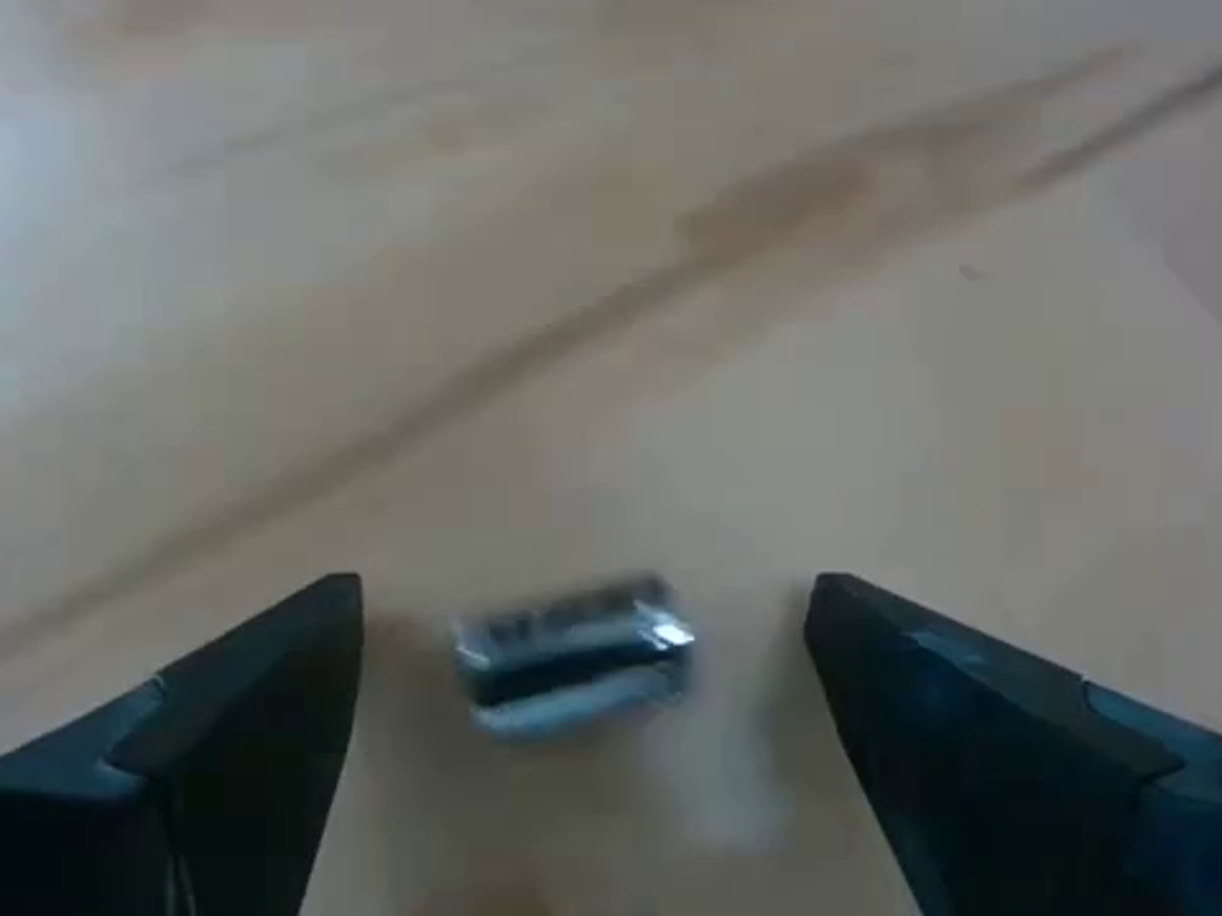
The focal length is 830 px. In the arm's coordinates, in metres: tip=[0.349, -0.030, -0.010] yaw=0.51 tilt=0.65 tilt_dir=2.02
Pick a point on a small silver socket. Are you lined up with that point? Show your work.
Small silver socket: pixel (572, 651)
Spot straight below the gripper: (593, 609)
Error right in the picture ≈ -0.003 m
Error up in the picture ≈ -0.006 m
Picture right, in the arm's axes = (cos(yaw), sin(yaw)) = (cos(0.51), sin(0.51)) = (0.873, 0.488)
Picture up, in the arm's axes = (-sin(yaw), cos(yaw)) = (-0.488, 0.873)
Move = error right * picture right + error up * picture up = -0.003 * (0.873, 0.488) + (-0.006) * (-0.488, 0.873) = (0.000, -0.007) m
Goal = tip + move = (0.349, -0.030) + (0.000, -0.007) = (0.349, -0.037) m
Length of the move = sqrt(0.000^2 + (-0.007)^2) = 0.007 m
Lined up (within 0.02 m)? 0.007 < 0.02, so yes
